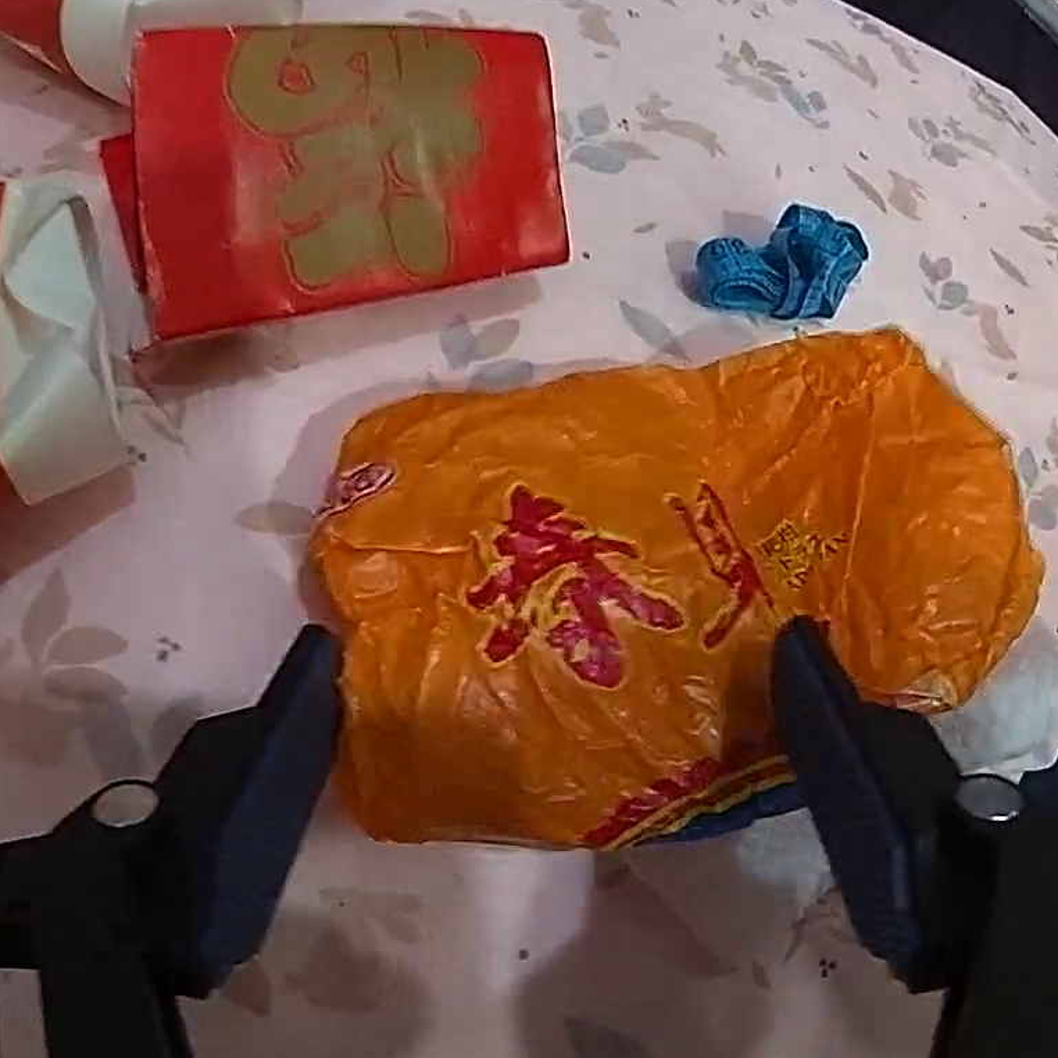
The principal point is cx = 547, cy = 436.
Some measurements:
What would the coordinates of the blue crumpled scrap be in the camera's reference frame (x right, y forward, z up), in inches?
[2.3, 8.3, 1.5]

